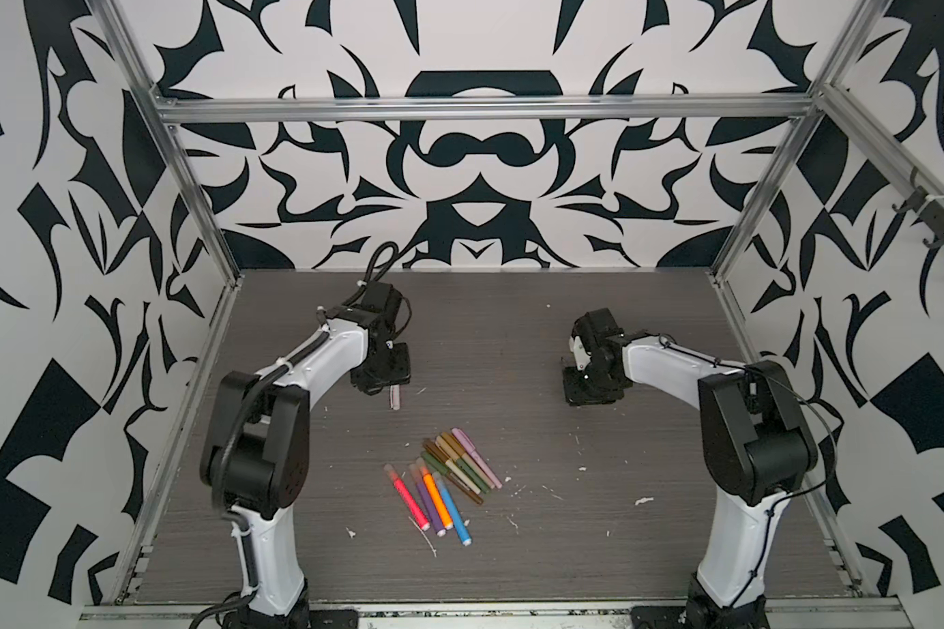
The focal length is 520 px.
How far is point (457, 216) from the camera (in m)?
1.16
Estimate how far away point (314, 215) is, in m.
1.15
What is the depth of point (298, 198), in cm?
111.5
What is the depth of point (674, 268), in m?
1.26
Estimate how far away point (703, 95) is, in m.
0.95
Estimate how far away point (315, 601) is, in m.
0.79
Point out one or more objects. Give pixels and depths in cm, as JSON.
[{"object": "tan pen ochre cap", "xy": [444, 434], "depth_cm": 95.5}, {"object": "cream pen brown cap", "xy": [428, 444], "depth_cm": 94.3}, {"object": "brown pen green cap", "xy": [438, 467], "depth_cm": 91.5}]
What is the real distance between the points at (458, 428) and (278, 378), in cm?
47.8
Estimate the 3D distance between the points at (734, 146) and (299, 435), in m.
0.99
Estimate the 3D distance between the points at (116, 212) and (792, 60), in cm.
119.2
